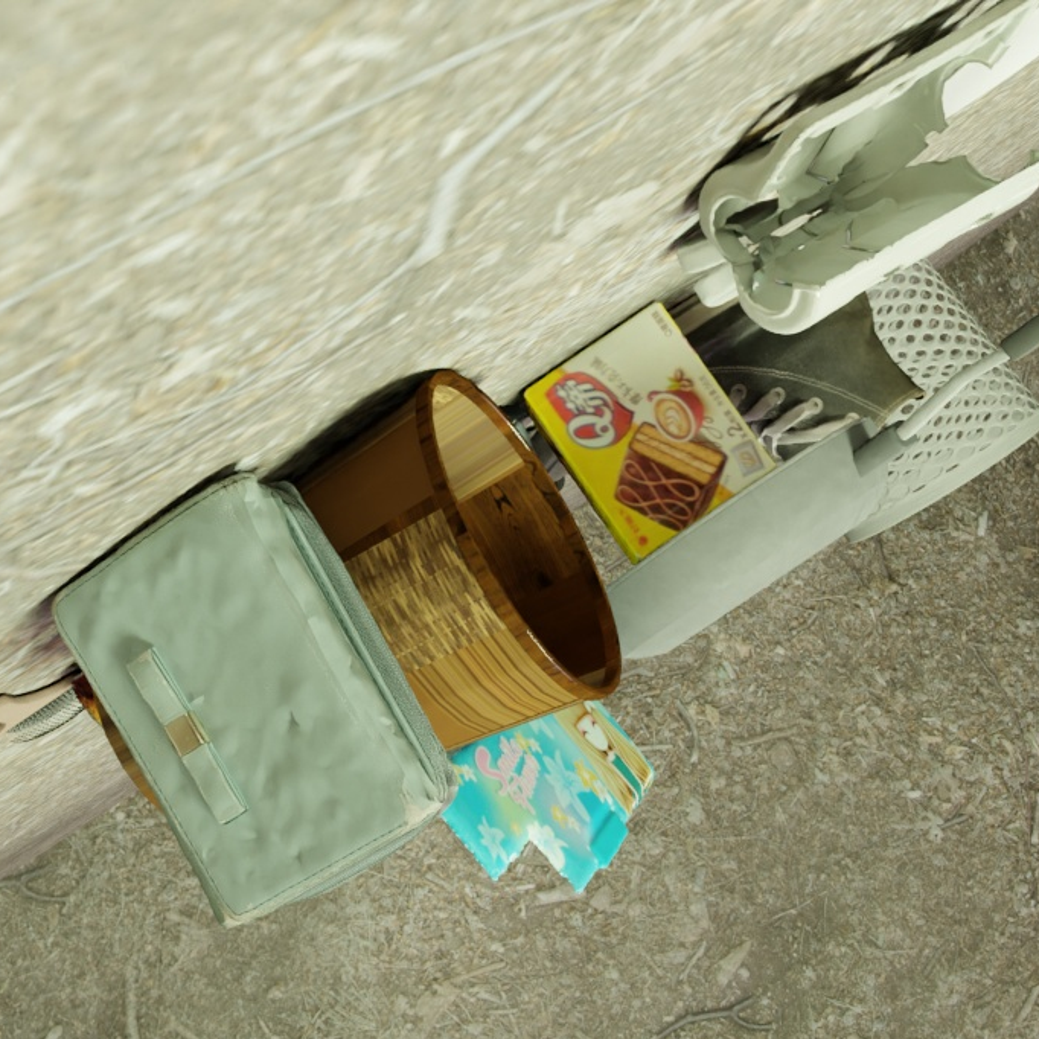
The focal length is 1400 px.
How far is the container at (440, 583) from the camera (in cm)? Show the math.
Edge pixels: (416, 386), (593, 700)
True size ≈ 13.8 cm
Size in pixels = √((593 - 416)² + (700 - 386)²) = 360 px
Depth = focal length · true size / size in pixels = 1400 · 13.8 / 360 = 53.7 cm
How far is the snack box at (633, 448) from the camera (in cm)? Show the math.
Edge pixels: (590, 344), (707, 513)
True size ≈ 10.5 cm
Size in pixels = √((707 - 590)² + (513 - 344)²) = 206 px
Depth = focal length · true size / size in pixels = 1400 · 10.5 / 206 = 71.4 cm
